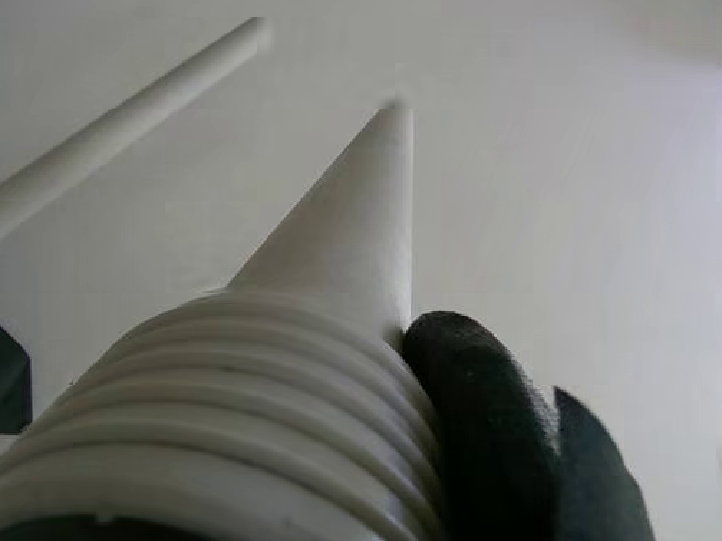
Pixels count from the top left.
pixel <554, 145> camera depth - 0.855 meters.
pixel <696, 102> camera depth - 0.916 meters.
pixel <154, 359> camera depth - 0.075 meters.
pixel <228, 207> camera depth - 0.782 meters.
